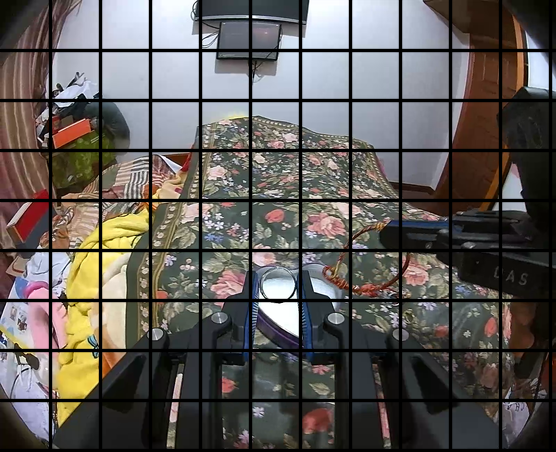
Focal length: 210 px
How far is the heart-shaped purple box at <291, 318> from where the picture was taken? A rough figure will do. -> Estimated at 19 cm.
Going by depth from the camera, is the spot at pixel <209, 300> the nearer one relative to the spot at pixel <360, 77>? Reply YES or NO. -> YES
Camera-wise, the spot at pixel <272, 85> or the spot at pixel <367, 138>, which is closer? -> The spot at pixel <272, 85> is closer to the camera.
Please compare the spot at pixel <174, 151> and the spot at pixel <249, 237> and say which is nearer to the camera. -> The nearer one is the spot at pixel <249, 237>.
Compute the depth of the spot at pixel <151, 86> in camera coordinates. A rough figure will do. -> The depth is 107 cm.
